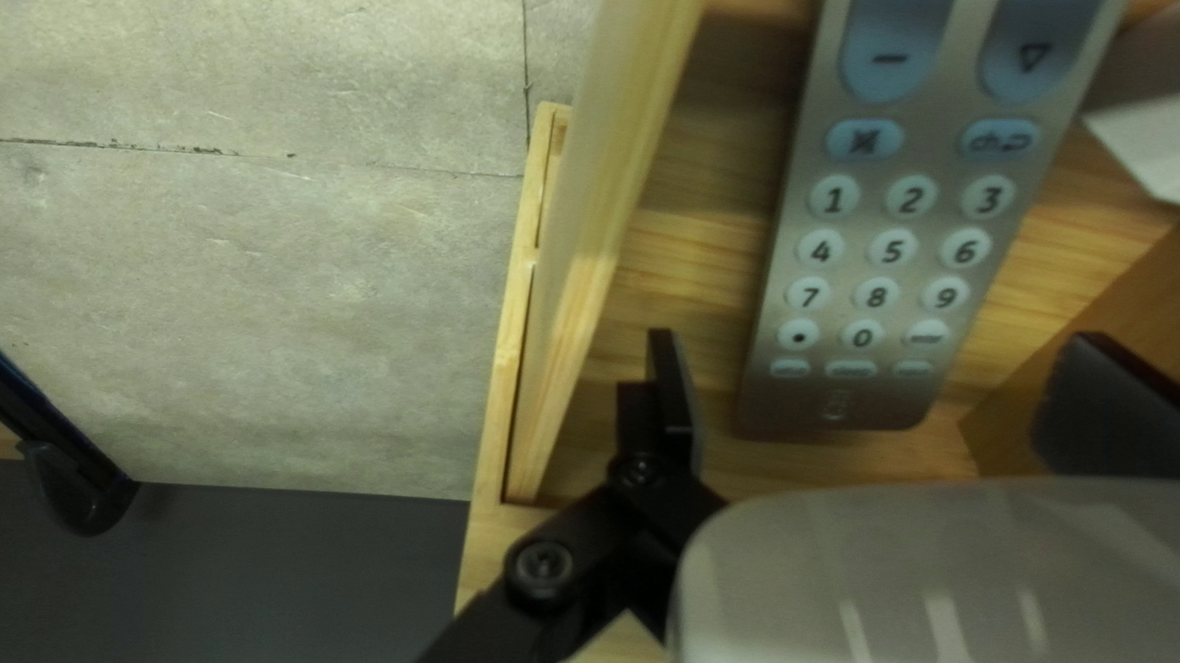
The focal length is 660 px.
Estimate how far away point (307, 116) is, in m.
0.247
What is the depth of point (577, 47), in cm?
22.3
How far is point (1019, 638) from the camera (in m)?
0.063
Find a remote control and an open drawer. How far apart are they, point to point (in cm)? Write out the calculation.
Remote control: at (878, 271), depth ≈ 14.4 cm
Open drawer: at (688, 271), depth ≈ 17.3 cm
Offset in the image plane ≈ 3.7 cm
Depth offset = 17.3 - 14.4 = 2.9 cm
Total distance = √(offset in the image plane² + depth offset²) = √(3.7² + 2.9²) = 4.7 cm
